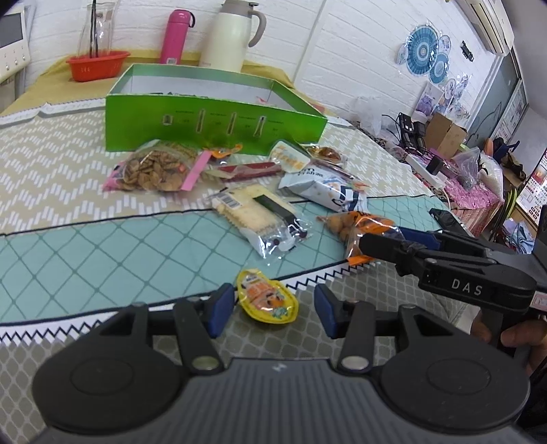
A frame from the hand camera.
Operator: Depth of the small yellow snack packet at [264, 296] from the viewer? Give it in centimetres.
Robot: 15.9
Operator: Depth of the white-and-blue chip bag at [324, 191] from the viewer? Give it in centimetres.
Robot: 26.0
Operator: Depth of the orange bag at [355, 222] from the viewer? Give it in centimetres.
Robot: 22.8
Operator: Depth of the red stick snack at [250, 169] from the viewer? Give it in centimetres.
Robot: 26.3
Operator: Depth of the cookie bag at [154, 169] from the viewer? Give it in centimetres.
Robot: 20.4
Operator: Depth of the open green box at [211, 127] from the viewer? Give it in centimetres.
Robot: 26.7
